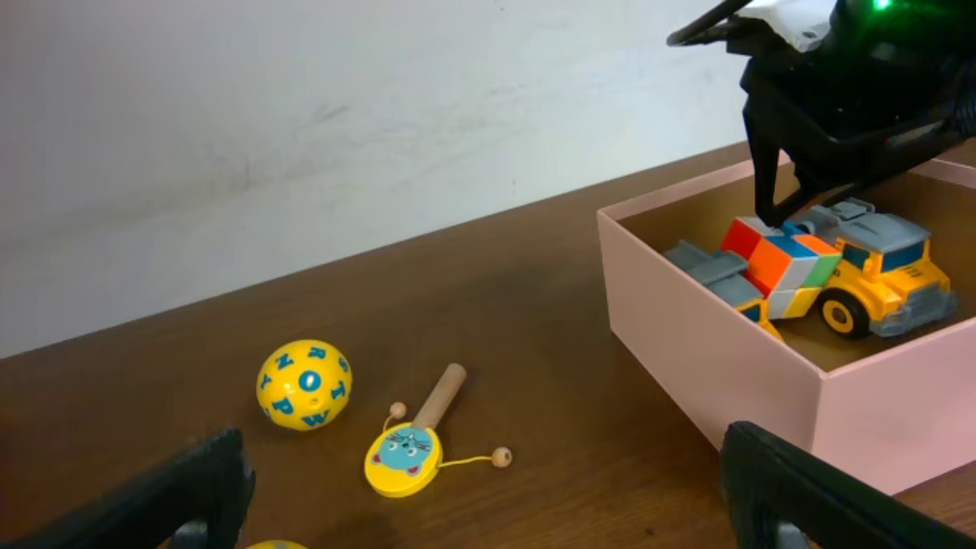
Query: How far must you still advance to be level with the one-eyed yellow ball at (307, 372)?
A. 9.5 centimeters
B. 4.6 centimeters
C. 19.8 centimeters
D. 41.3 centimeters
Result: C
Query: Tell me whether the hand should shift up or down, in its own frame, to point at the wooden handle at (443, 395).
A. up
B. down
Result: B
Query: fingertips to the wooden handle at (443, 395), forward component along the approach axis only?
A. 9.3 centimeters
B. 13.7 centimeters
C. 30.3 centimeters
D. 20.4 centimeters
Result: D
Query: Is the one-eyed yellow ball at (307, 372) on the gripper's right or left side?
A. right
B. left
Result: B
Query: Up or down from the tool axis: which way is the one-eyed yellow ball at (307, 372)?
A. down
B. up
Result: A
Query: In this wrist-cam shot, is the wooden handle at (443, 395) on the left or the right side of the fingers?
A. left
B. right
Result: A
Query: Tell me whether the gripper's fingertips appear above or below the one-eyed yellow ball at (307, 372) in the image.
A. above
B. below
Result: B
